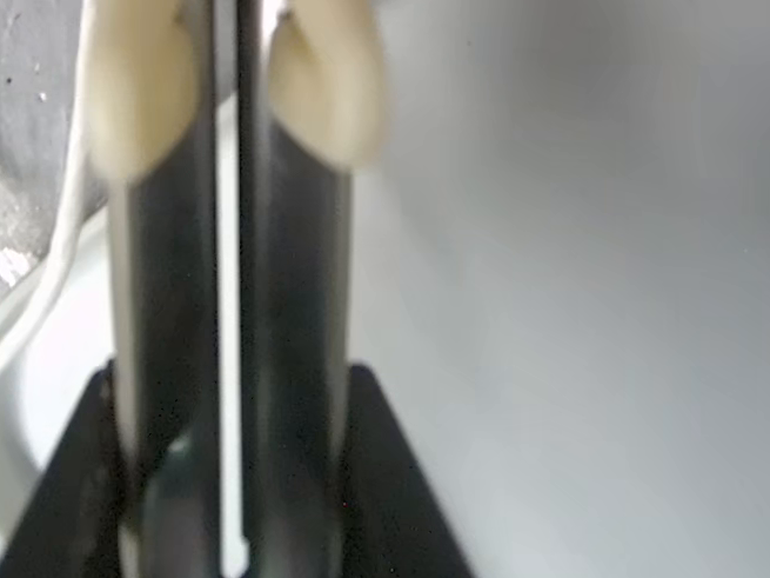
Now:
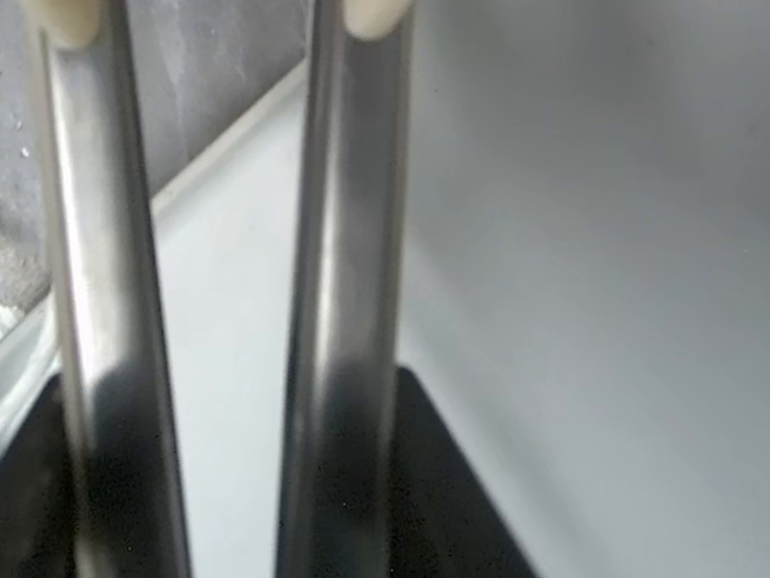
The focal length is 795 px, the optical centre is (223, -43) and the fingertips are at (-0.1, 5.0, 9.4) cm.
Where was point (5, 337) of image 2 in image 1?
[17, 284]
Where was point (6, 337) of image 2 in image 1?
[19, 284]
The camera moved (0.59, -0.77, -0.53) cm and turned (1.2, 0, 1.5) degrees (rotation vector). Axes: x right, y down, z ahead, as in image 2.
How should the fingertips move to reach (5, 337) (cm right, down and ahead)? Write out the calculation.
Match in image 1: (17, 284)
Lens distortion: small, but non-square pixels can throw off triangulation
Depth ≈ 16.3 cm
Right of the camera ≈ -4.5 cm
Down from the camera ≈ 7.3 cm
Offset = (right, down, depth) - fingertips = (-4.5, 7.3, 16.3) - (-0.1, 5.0, 9.4) = (-4.4, 2.3, 6.9) cm
If I closed now, would that point be between the fingertips? no
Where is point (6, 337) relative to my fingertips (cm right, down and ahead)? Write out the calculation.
Match in image 1: (19, 284)
Lens distortion: small, but non-square pixels can throw off triangulation
Depth ≈ 16.3 cm
Right of the camera ≈ -4.5 cm
Down from the camera ≈ 7.3 cm
Offset = (right, down, depth) - fingertips = (-4.5, 7.3, 16.3) - (-0.1, 5.0, 9.4) = (-4.4, 2.3, 6.9) cm
If I closed now, would that point be between the fingertips? no
